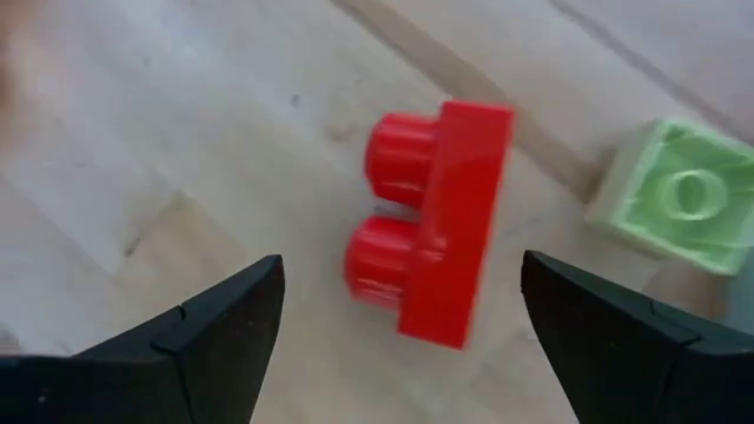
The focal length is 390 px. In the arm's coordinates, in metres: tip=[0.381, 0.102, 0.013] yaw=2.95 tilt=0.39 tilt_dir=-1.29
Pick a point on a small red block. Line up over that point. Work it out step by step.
Small red block: pixel (436, 240)
Going straight down, the gripper lands at: (412, 274)
Offset right in the picture ≈ 0.007 m
Offset up in the picture ≈ 0.011 m
Picture right, in the arm's axes = (cos(yaw), sin(yaw)) = (cos(2.95), sin(2.95)) = (-0.982, 0.190)
Picture up, in the arm's axes = (-sin(yaw), cos(yaw)) = (-0.190, -0.982)
Move = offset right × picture right + offset up × picture up = 0.007 × (-0.982, 0.190) + 0.011 × (-0.190, -0.982) = (-0.009, -0.009) m
Goal = tip + move = (0.381, 0.102) + (-0.009, -0.009) = (0.372, 0.093) m
Length of the move = √((-0.009)² + (-0.009)²) = 0.013 m
Lined up already (within 0.02 m)? 0.013 < 0.02, so yes
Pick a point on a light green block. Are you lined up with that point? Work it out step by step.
Light green block: pixel (676, 193)
Going straight down, the gripper lands at: (412, 274)
Offset right in the picture ≈ 0.071 m
Offset up in the picture ≈ 0.023 m
Picture right, in the arm's axes = (cos(yaw), sin(yaw)) = (cos(2.95), sin(2.95)) = (-0.982, 0.190)
Picture up, in the arm's axes = (-sin(yaw), cos(yaw)) = (-0.190, -0.982)
Move = offset right × picture right + offset up × picture up = 0.071 × (-0.982, 0.190) + 0.023 × (-0.190, -0.982) = (-0.074, -0.009) m
Goal = tip + move = (0.381, 0.102) + (-0.074, -0.009) = (0.307, 0.093) m
Length of the move = √((-0.074)² + (-0.009)²) = 0.075 m
Lined up (within 0.02 m)? 0.075 ≥ 0.02, so no
